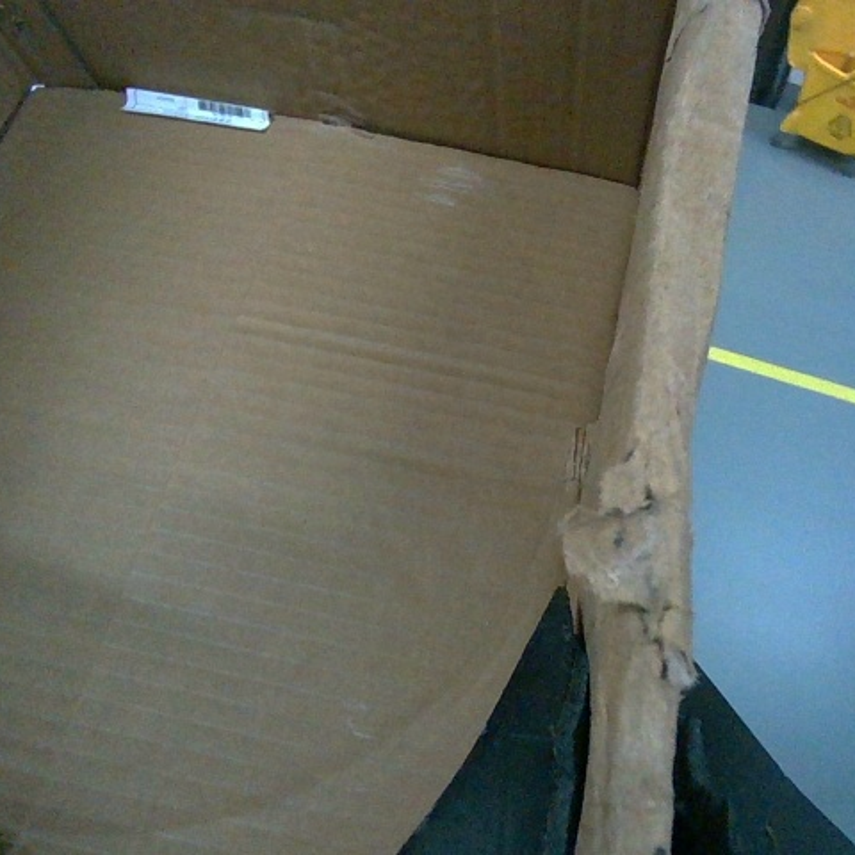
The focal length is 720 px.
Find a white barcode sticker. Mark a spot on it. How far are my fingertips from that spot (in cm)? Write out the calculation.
Where the fingertips would meet: pixel (598, 602), depth ≈ 10.1 cm
White barcode sticker: pixel (198, 109), depth ≈ 31.3 cm
Forward = object depth - fingertip depth = 31.3 - 10.1 = 21.2 cm
Right of the fingertips ≈ -15.7 cm
Down from the fingertips ≈ -16.9 cm
Distance = sqrt(forward^2 + right^2 + down^2) = sqrt(21.2^2 + (-15.7)^2 + (-16.9)^2) = 31.3 cm
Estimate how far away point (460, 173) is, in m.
0.30
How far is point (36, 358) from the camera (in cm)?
27.0
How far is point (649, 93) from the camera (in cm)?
25.5
